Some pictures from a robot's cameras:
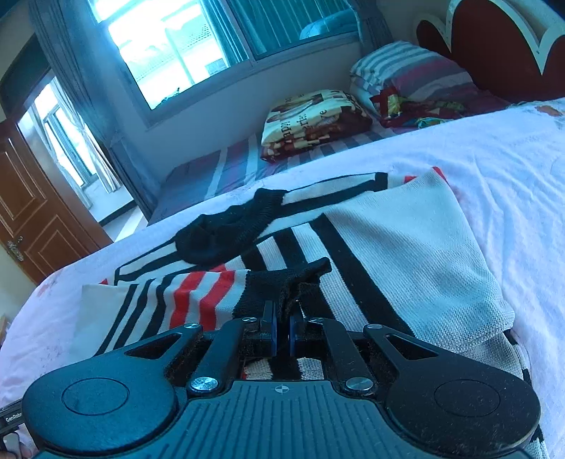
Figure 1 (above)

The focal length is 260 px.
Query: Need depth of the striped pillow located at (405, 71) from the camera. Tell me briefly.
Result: About 0.879 m.
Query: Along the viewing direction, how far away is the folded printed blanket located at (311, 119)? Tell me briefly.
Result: 1.004 m, roughly.
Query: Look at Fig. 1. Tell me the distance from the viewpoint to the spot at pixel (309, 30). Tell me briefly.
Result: It's 1.585 m away.
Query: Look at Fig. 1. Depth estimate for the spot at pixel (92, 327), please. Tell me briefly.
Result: It's about 0.267 m away.
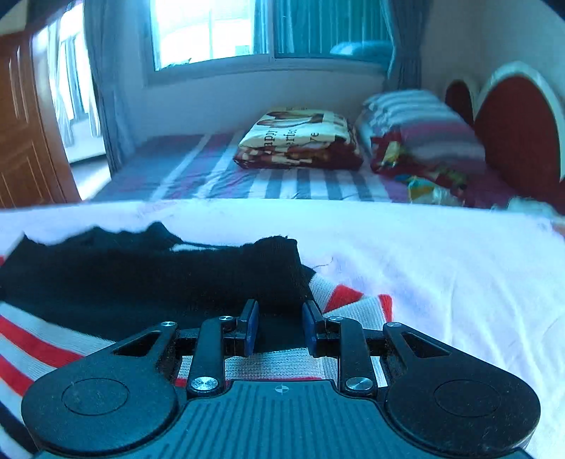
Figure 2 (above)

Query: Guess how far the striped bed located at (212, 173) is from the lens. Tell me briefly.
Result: It's 1.011 m away.
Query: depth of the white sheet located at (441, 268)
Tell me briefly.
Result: Its depth is about 0.192 m.
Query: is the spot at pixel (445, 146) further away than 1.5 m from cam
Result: no
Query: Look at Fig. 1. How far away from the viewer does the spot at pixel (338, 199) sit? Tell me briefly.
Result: The camera is 0.270 m from the spot at pixel (338, 199).
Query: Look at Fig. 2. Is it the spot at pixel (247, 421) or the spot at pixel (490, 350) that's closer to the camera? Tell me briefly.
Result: It looks like the spot at pixel (247, 421) is nearer.
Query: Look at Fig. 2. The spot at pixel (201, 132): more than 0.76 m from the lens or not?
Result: yes
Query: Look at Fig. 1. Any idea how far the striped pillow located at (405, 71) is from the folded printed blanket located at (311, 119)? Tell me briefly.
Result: 0.508 m
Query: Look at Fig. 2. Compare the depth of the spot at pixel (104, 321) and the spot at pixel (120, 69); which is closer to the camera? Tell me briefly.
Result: That would be the spot at pixel (104, 321).
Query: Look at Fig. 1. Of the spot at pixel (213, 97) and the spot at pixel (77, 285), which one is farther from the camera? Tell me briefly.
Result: The spot at pixel (213, 97) is deeper.
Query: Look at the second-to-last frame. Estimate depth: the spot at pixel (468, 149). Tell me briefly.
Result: Depth: 0.256 m.
